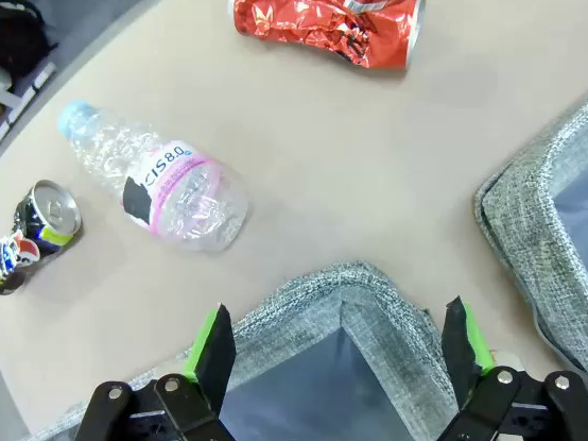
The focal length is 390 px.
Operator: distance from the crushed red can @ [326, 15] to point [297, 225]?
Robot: 13.7 centimetres
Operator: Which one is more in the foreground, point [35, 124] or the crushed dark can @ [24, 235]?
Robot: The crushed dark can @ [24, 235]
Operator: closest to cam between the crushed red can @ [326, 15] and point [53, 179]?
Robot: The crushed red can @ [326, 15]
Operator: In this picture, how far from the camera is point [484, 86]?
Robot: 22.9 centimetres
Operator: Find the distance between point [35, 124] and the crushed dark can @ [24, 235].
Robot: 13.5 centimetres
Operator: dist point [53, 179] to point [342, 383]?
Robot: 29.3 centimetres
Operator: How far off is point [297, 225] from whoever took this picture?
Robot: 24.8 centimetres
